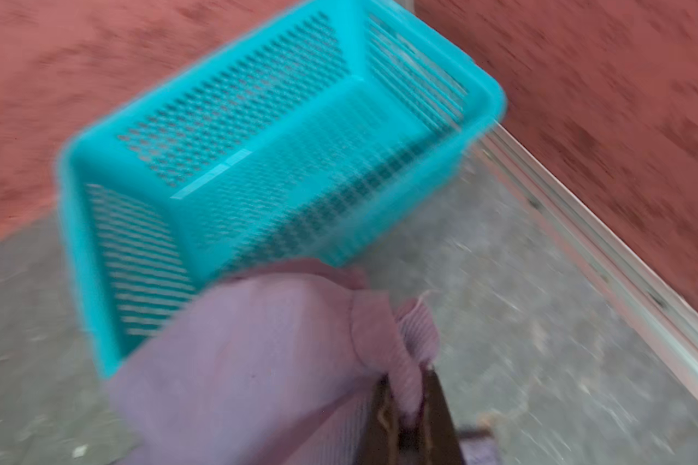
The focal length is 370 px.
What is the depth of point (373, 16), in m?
0.42
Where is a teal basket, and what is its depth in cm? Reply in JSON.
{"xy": [277, 154], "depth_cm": 45.3}
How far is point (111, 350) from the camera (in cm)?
24.7
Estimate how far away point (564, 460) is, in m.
0.27
